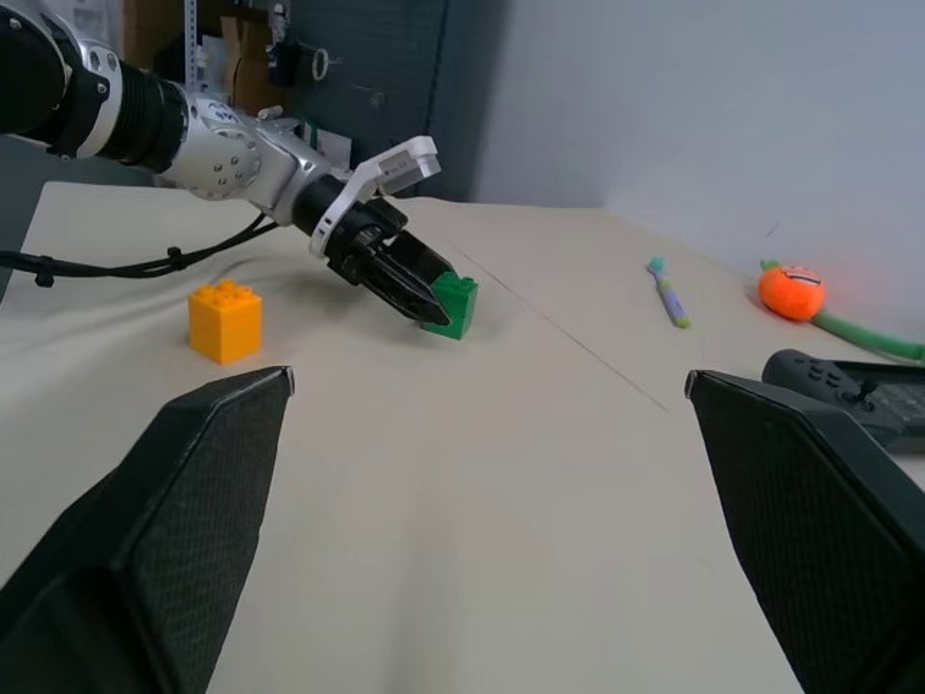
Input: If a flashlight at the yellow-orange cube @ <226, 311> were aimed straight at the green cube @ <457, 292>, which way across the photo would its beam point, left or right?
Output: right
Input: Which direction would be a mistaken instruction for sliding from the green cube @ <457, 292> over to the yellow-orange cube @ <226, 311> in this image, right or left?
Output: right
